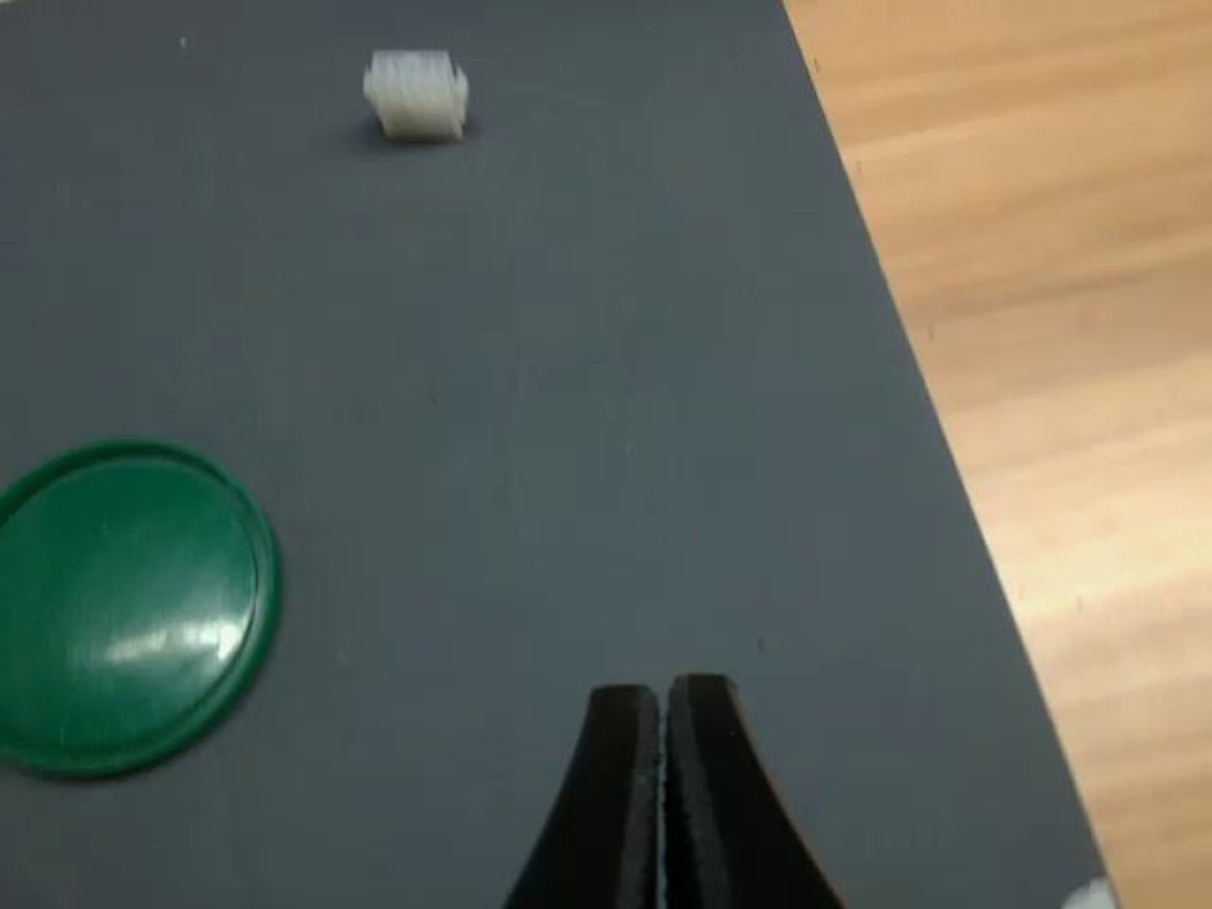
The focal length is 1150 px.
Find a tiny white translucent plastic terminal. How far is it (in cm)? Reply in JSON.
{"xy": [419, 89], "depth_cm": 34.0}
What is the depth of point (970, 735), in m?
0.272
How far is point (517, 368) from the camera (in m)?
0.320
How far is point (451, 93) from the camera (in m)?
0.342
